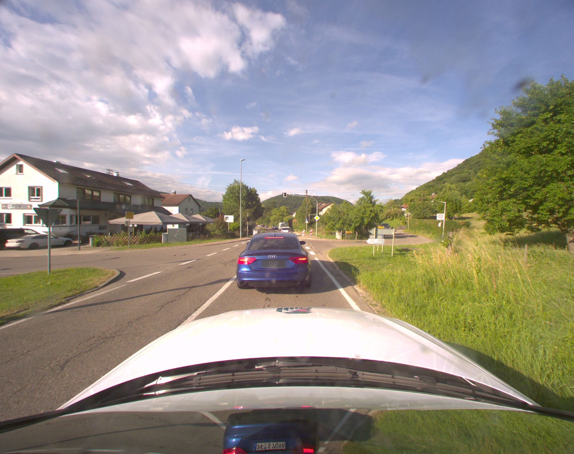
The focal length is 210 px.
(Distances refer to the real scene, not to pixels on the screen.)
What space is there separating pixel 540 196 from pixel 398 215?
179 ft

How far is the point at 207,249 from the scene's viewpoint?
1698 centimetres

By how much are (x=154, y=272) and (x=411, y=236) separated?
34706 millimetres

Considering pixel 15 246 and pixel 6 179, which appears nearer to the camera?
pixel 15 246

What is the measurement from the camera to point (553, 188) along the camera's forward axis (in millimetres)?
8396

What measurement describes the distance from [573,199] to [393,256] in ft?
21.0

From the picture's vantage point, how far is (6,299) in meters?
5.69

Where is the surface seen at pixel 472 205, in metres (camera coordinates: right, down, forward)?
(9.42, -1.02, 11.15)

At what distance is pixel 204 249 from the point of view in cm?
1636

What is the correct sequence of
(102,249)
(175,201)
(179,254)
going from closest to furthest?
(179,254), (102,249), (175,201)

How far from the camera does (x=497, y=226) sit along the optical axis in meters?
9.99

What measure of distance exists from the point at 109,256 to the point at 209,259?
30.6 feet

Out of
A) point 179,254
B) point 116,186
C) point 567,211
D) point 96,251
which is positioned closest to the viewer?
point 567,211

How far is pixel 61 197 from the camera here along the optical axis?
24.7m

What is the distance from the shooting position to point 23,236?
20.6 m

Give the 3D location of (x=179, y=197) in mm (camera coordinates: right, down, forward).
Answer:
(-26746, -6672, 51383)

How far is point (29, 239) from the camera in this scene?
2023 centimetres

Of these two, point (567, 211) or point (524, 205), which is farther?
point (524, 205)

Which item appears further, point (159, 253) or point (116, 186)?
point (116, 186)

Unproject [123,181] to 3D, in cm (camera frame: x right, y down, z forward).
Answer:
(-2873, -755, 3682)

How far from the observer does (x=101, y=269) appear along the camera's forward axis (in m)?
8.57

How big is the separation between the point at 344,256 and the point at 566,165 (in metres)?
9.03

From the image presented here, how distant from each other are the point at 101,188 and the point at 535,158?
4056 cm
